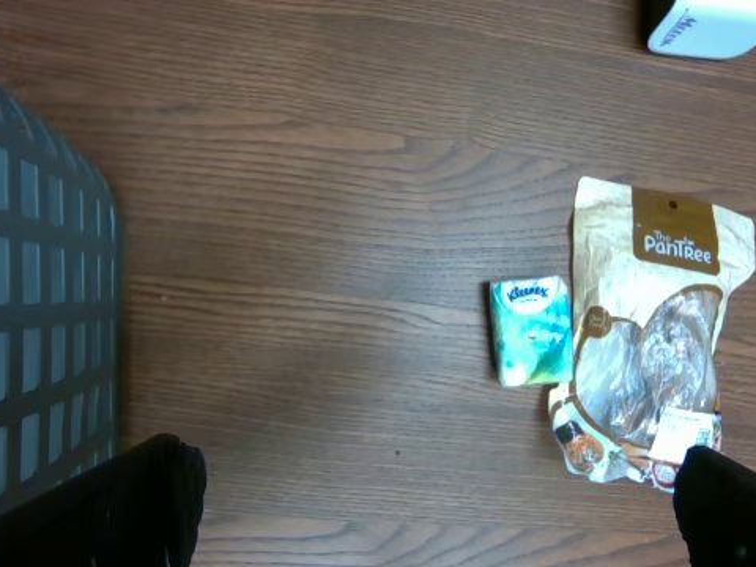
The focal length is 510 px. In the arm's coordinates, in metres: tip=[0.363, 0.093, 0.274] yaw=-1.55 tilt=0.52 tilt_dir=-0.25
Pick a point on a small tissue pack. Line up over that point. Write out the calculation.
Small tissue pack: at (531, 329)
Spot straight below the gripper: (373, 347)
Offset right in the picture ≈ 0.108 m
Offset up in the picture ≈ 0.016 m
Picture right, in the arm's axes = (cos(yaw), sin(yaw)) = (cos(-1.55), sin(-1.55)) = (0.021, -1.000)
Picture up, in the arm's axes = (-sin(yaw), cos(yaw)) = (1.000, 0.021)
Move = offset right × picture right + offset up × picture up = 0.108 × (0.021, -1.000) + 0.016 × (1.000, 0.021) = (0.018, -0.108) m
New position = tip + move = (0.363, 0.093) + (0.018, -0.108) = (0.381, -0.015) m
Distance to move = √(0.018² + (-0.108)²) = 0.109 m
Lined up to begin with (within 0.02 m)? 0.109 ≥ 0.02, so no
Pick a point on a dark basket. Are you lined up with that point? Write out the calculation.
Dark basket: at (22, 315)
Spot straight below the gripper: (373, 347)
Offset right in the picture ≈ -0.154 m
Offset up in the picture ≈ 0.024 m
Picture right, in the arm's axes = (cos(yaw), sin(yaw)) = (cos(-1.55), sin(-1.55)) = (0.021, -1.000)
Picture up, in the arm's axes = (-sin(yaw), cos(yaw)) = (1.000, 0.021)
Move = offset right × picture right + offset up × picture up = -0.154 × (0.021, -1.000) + 0.024 × (1.000, 0.021) = (0.021, 0.155) m
New position = tip + move = (0.363, 0.093) + (0.021, 0.155) = (0.384, 0.248) m
Distance to move = √(0.021² + 0.155²) = 0.156 m
Lined up (within 0.02 m)? 0.156 ≥ 0.02, so no
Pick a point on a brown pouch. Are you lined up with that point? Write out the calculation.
Brown pouch: at (652, 329)
Spot straight below the gripper: (373, 347)
Offset right in the picture ≈ 0.202 m
Offset up in the picture ≈ 0.016 m
Picture right, in the arm's axes = (cos(yaw), sin(yaw)) = (cos(-1.55), sin(-1.55)) = (0.021, -1.000)
Picture up, in the arm's axes = (-sin(yaw), cos(yaw)) = (1.000, 0.021)
Move = offset right × picture right + offset up × picture up = 0.202 × (0.021, -1.000) + 0.016 × (1.000, 0.021) = (0.020, -0.202) m
New position = tip + move = (0.363, 0.093) + (0.020, -0.202) = (0.383, -0.109) m
Distance to move = √(0.020² + (-0.202)²) = 0.203 m
Lined up (within 0.02 m)? 0.203 ≥ 0.02, so no
